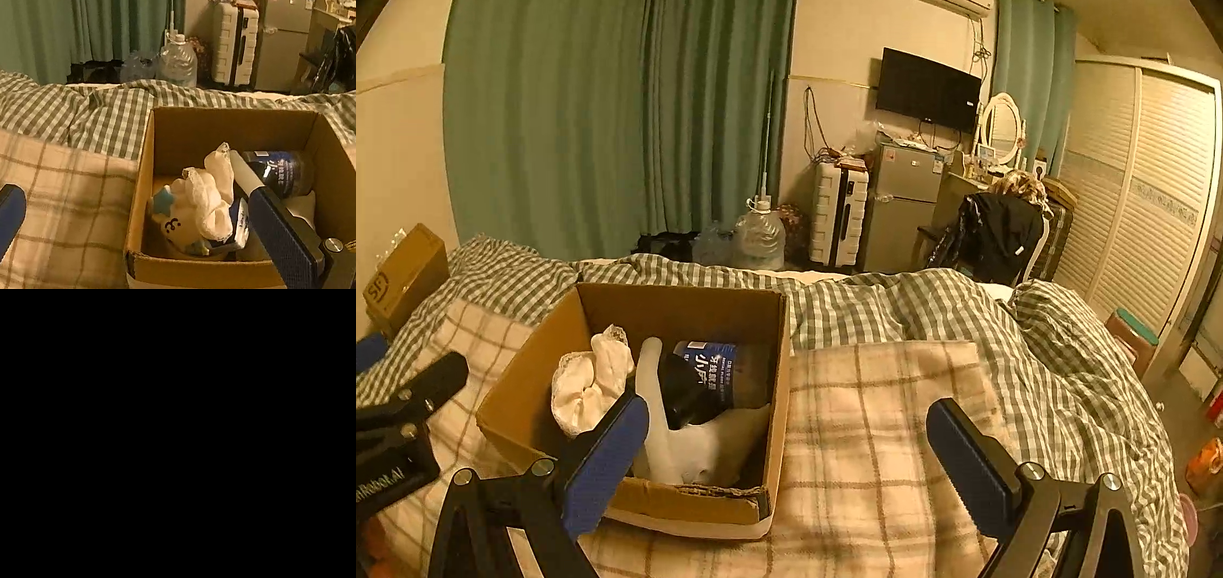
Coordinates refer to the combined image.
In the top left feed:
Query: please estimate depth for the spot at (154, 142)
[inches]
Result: approximately 12.8in
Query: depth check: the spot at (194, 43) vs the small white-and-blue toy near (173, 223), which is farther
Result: the spot at (194, 43)
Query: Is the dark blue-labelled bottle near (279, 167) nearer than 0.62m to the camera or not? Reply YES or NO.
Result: YES
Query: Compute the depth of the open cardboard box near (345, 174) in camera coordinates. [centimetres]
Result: approximately 24.2cm
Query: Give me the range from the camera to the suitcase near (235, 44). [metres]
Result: approximately 1.718m
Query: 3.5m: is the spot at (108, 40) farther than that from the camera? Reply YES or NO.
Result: NO
